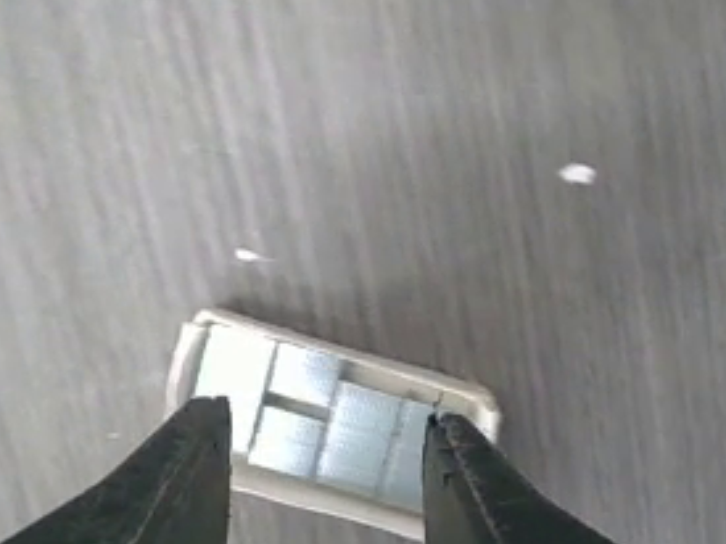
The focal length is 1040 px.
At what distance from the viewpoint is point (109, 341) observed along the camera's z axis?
0.660ft

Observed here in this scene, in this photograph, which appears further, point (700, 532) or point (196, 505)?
point (700, 532)

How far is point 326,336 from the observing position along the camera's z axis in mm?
196

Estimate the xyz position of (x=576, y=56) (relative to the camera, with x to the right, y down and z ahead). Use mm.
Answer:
(37, -37, 180)

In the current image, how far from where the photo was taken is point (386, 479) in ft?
0.635

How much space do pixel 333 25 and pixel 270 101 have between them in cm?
1.8

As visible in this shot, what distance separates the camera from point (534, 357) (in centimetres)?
19.2

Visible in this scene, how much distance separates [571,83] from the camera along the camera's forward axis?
18.1 cm

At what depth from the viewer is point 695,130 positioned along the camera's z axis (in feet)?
0.591

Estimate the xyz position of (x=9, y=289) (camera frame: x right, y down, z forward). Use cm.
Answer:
(-6.9, 0.3, 20.1)

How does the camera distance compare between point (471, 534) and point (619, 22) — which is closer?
point (471, 534)

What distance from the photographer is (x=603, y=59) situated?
0.179m

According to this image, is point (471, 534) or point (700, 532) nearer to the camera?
point (471, 534)

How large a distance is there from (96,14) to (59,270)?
4.9 centimetres

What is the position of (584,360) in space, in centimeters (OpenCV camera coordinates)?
(4.1, 1.6, 19.1)

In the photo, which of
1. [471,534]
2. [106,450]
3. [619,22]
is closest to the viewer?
[471,534]

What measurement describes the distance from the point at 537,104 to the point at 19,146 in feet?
0.316

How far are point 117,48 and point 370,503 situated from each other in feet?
0.317

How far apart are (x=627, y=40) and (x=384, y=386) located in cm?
7.5

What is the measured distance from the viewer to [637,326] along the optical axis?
18.9 cm

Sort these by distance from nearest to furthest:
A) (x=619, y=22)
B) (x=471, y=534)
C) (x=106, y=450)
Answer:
(x=471, y=534) → (x=619, y=22) → (x=106, y=450)

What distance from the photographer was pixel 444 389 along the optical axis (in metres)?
0.191

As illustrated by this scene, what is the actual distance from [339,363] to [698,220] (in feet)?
0.227
